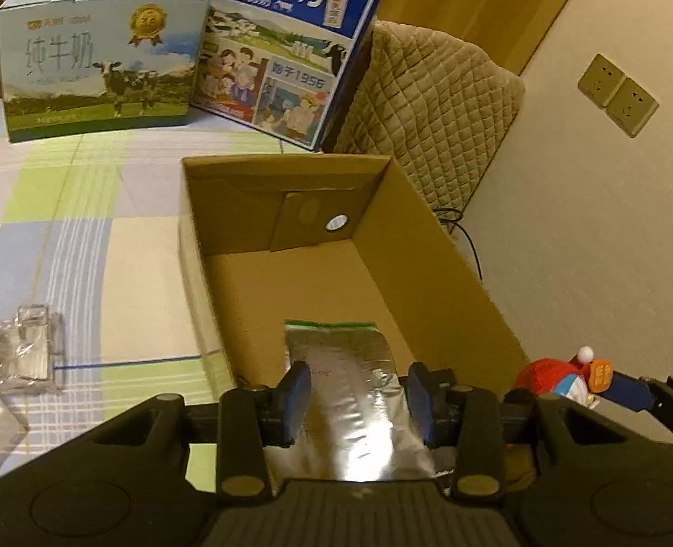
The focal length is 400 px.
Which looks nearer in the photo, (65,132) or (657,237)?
(65,132)

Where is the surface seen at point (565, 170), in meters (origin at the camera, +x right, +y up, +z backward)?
(0.454, 0.208, -0.693)

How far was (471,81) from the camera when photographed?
0.67 metres

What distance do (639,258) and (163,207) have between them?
0.75 metres

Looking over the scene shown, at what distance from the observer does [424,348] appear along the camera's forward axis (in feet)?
1.29

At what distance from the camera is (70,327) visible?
309mm

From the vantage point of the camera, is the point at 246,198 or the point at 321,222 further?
the point at 321,222

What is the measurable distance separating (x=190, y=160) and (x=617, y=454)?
0.32 m

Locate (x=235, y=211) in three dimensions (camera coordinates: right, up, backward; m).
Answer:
(-0.096, 0.058, -0.369)

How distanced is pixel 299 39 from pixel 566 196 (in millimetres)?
579

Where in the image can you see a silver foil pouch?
(356, 390)

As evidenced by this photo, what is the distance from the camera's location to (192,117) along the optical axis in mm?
539

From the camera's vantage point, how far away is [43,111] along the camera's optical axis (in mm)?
390

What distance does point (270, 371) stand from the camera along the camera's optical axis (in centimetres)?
35.7

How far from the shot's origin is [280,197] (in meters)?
0.38

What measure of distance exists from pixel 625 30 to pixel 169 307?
0.86 metres

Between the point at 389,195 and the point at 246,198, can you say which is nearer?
the point at 246,198

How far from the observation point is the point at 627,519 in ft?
0.13

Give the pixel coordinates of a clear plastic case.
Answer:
(33, 347)

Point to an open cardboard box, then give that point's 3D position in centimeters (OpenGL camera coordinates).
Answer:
(424, 253), at (8.3, 1.9, -37.4)
